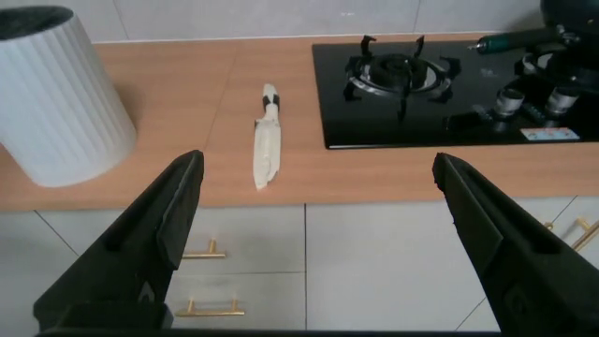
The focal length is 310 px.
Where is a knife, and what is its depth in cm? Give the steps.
Pixel: (267, 145)
Endpoints: (255, 136), (281, 137)
Size in the image = √((281 − 255)² + (137 − 136)²) = 26 px
Physical size ≈ 4.3 cm
Depth = focal length × physical size ÷ size in the image = 310 × 4.3 ÷ 26 = 51.3 cm
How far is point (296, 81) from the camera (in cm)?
63.3
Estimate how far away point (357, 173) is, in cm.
44.7
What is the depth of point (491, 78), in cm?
61.6
